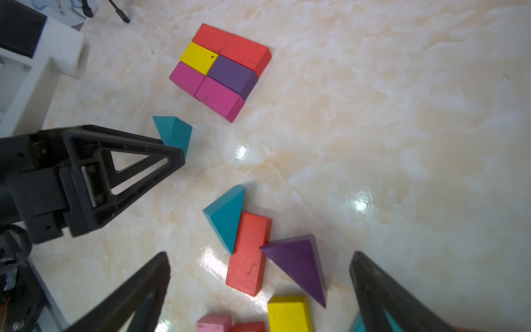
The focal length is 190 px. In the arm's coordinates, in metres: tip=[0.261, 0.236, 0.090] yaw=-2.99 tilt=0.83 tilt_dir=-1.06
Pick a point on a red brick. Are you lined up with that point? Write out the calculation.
Red brick: at (244, 279)
Spot straight below the gripper: (283, 251)
Gap right in the image ≈ -0.038 m
Gap up in the image ≈ -0.025 m
Image right, in the arm's axes = (cos(yaw), sin(yaw)) = (cos(-2.99), sin(-2.99)) = (-0.989, -0.151)
Image up, in the arm's axes = (-sin(yaw), cos(yaw)) = (0.151, -0.989)
Move = gap right × image right + gap up × image up = -0.038 × (-0.989, -0.151) + (-0.025) × (0.151, -0.989) = (0.034, 0.030) m
Target = tip + move = (0.261, 0.236) + (0.034, 0.030) = (0.295, 0.266) m
Length of the move = √(0.034² + 0.030²) = 0.045 m
Lined up (within 0.02 m)? 0.045 ≥ 0.02, so no
